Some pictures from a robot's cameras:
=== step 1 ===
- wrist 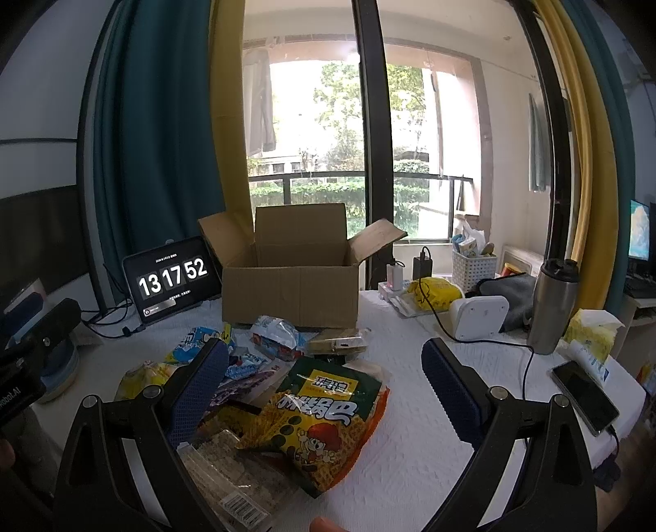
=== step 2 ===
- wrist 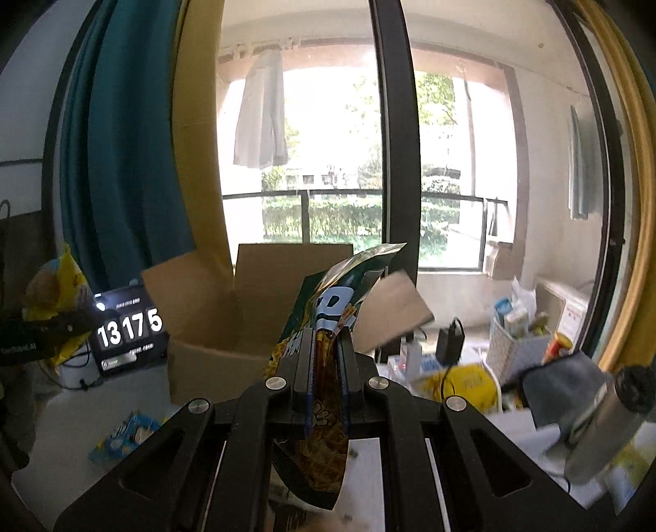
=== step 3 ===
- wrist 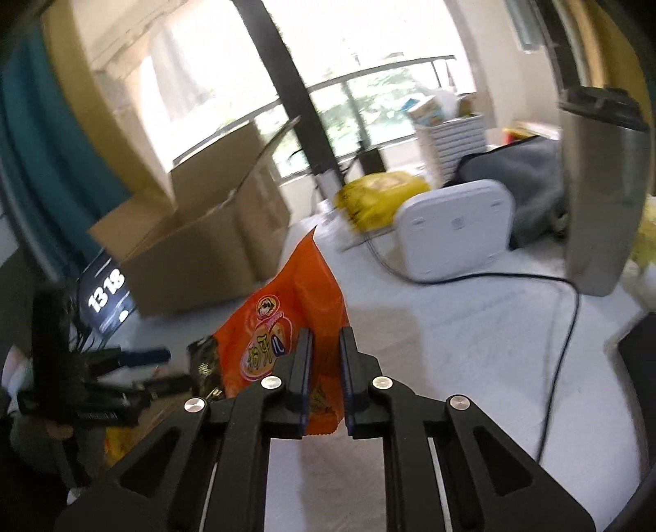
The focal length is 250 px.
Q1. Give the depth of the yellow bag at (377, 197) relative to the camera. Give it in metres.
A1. The camera is 0.29 m from the yellow bag at (377, 197).

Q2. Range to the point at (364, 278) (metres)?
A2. Maybe 0.29 m.

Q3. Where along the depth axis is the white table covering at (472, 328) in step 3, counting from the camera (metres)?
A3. It's roughly 0.18 m from the lens.

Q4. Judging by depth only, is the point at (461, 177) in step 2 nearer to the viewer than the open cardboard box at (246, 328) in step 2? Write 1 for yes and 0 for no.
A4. 0

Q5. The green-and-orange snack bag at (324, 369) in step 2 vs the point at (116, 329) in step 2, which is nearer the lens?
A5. The green-and-orange snack bag at (324, 369) in step 2 is closer to the camera.

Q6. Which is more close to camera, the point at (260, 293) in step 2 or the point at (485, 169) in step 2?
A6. That would be the point at (260, 293) in step 2.

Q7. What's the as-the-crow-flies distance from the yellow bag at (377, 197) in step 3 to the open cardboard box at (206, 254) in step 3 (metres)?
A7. About 0.23 m apart.

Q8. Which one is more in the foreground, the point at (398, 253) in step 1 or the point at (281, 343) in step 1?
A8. Going with the point at (281, 343) in step 1.

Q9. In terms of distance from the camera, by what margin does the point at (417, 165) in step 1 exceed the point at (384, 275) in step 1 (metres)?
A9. Looks like 1.39 m.

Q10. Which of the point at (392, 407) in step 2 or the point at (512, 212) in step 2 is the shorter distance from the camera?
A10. Closer: the point at (392, 407) in step 2

